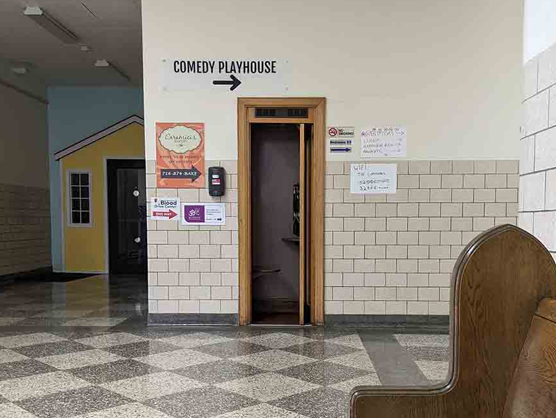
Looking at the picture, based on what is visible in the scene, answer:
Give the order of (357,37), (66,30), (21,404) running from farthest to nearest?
(66,30), (357,37), (21,404)

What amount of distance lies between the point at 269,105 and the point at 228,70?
509mm

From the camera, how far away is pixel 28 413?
9.32ft

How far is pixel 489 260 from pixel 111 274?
919 cm

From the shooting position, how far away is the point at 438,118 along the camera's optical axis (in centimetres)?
472

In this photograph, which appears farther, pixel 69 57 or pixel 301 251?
pixel 69 57

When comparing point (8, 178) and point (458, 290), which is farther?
point (8, 178)

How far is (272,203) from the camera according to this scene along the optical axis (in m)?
5.93

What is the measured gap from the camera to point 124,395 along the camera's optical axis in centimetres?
311

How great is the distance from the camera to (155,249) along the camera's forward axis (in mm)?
4883

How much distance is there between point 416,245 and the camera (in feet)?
15.7

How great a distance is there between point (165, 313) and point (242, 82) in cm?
234

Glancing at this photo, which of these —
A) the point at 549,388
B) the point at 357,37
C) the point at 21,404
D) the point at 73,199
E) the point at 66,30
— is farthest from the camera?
the point at 73,199

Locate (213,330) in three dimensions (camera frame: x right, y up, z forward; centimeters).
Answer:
(-60, -114, 474)

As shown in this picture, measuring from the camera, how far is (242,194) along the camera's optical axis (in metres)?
4.83

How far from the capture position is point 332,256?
4830 millimetres

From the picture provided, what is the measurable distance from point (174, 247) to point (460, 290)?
158 inches

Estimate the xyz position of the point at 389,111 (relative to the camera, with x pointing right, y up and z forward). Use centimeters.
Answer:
(106, 93, 473)

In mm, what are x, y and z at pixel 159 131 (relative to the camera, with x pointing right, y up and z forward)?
(-1123, 736, 4812)

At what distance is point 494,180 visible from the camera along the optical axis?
15.4 feet

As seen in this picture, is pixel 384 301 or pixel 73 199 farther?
pixel 73 199

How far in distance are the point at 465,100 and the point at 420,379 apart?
268cm

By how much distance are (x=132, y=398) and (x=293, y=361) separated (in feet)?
4.08
